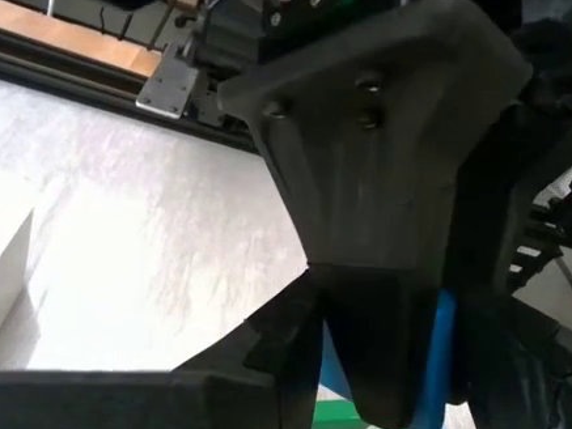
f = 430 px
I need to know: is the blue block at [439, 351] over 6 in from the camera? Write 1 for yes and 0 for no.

0

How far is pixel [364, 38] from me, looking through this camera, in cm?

6.2 cm.

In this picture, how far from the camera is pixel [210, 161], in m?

0.507 m.

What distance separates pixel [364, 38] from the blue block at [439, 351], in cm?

6.4 cm.

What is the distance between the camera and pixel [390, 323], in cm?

8.3 cm.

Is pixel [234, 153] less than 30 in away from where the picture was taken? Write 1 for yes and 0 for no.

1

